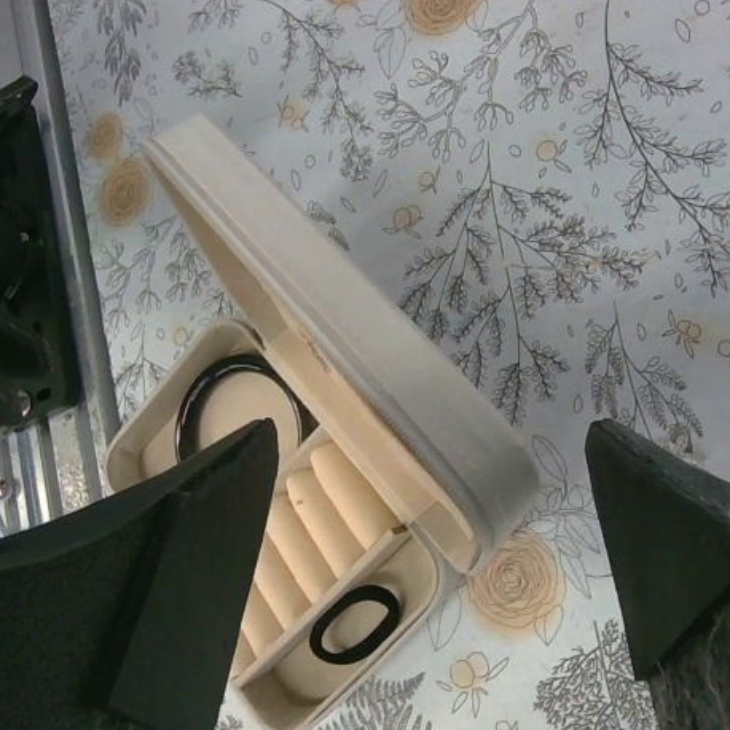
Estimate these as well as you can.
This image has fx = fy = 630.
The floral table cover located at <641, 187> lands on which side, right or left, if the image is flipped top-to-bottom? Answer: Right
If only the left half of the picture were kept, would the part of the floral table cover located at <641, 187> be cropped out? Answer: Yes
